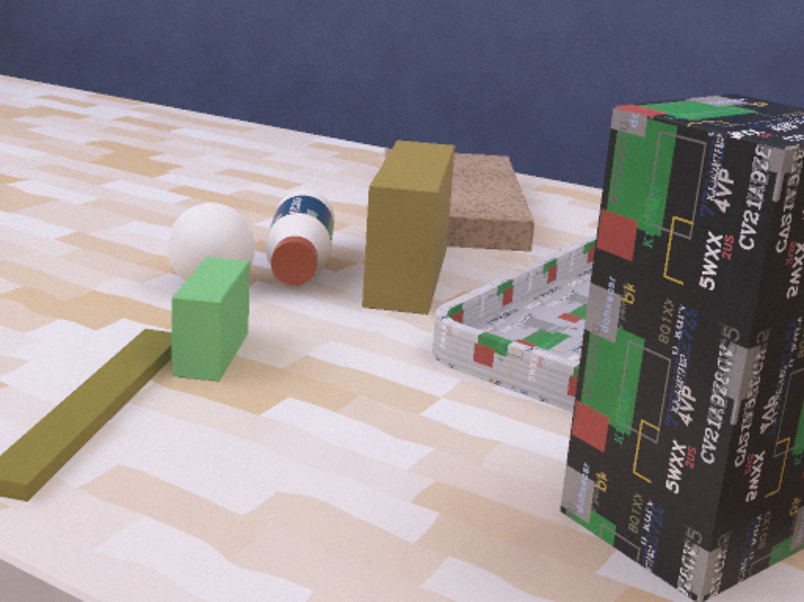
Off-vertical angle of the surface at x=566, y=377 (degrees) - 0°
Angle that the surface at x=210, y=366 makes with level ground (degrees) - 90°
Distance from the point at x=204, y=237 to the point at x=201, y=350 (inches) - 4.6 inches
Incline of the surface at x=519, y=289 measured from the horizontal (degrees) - 89°
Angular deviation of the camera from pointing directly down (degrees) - 69°
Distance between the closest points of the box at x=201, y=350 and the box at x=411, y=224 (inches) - 3.3 inches
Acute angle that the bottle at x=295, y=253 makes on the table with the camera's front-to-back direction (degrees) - 2°
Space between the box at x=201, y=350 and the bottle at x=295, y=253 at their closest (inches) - 2.6 inches
